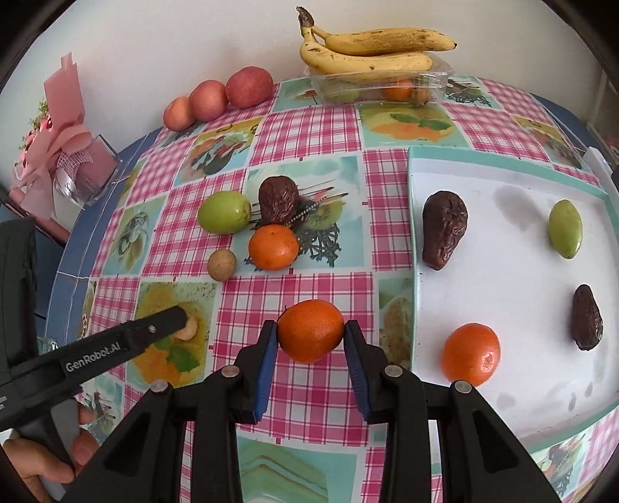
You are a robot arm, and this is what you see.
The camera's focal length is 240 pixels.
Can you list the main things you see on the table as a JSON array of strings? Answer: ["bananas", "clear plastic container", "round reddish fruits", "orange fruits", "green fruits", "dark wrinkled fruits", "small round brown fruit", "white tray", "tablecloth"]
In this image, is the tablecloth seen at (x=317, y=136) over 50 centimetres away from the camera? Answer: No.
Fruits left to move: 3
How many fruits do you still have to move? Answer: I still have 3 fruits to move.
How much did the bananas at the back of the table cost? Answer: Can't tell from the photo.
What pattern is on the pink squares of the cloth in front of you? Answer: Pink and white checks
The tangerine seen at (x=471, y=354): less than 22 centimetres from camera? Answer: Yes.
